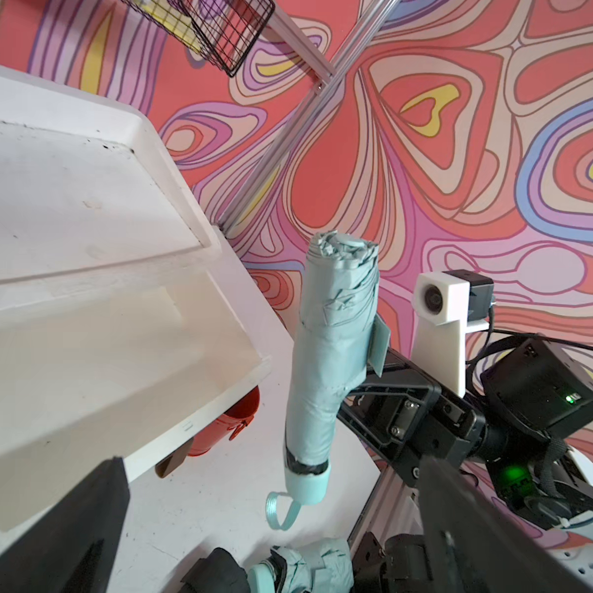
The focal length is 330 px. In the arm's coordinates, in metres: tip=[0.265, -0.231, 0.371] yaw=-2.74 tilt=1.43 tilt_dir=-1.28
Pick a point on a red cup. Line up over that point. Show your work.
Red cup: at (233, 421)
Going straight down, the gripper lands at: (107, 587)
Gap right in the picture ~ 0.137 m
Gap up in the picture ~ 0.202 m
Picture right, in the arm's axes = (cos(yaw), sin(yaw)) = (cos(-2.74), sin(-2.74)) = (-0.920, -0.391)
Picture up, in the arm's axes = (-sin(yaw), cos(yaw)) = (0.391, -0.920)
Move = gap right * picture right + gap up * picture up = 0.137 * (-0.920, -0.391) + 0.202 * (0.391, -0.920) = (-0.047, -0.239) m
Target = tip + move = (0.265, -0.231) + (-0.047, -0.239) = (0.218, -0.470) m
Length of the move = sqrt((-0.047)**2 + (-0.239)**2) = 0.244 m
Already lined up (within 0.02 m)? 0.244 >= 0.02, so no
